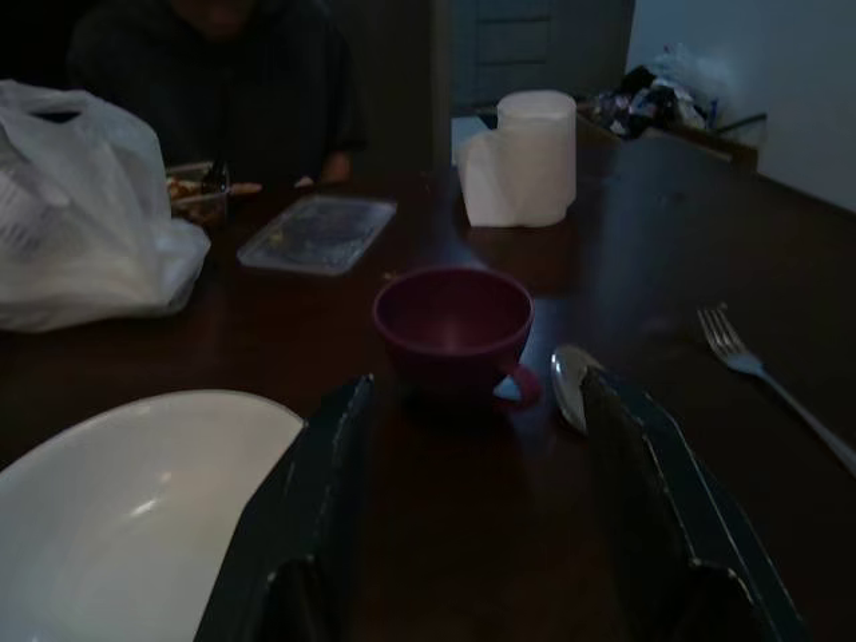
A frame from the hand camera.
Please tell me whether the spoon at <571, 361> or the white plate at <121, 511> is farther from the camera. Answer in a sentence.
Comparing how far the spoon at <571, 361> and the white plate at <121, 511> are from the camera, the farther is the spoon.
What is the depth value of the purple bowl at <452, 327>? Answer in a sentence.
The z-distance from the camera to the purple bowl at <452, 327> is 35.8 centimeters.
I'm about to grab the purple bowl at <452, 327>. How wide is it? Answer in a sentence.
To grasp the purple bowl at <452, 327>, the gripper must open about 7.8 centimeters.
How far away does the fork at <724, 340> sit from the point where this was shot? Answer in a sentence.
In camera coordinates, the fork at <724, 340> has a depth of 38.7 centimeters.
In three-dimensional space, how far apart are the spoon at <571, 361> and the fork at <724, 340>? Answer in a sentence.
The fork at <724, 340> lies at a distance from the spoon at <571, 361> of about 13.3 centimeters.
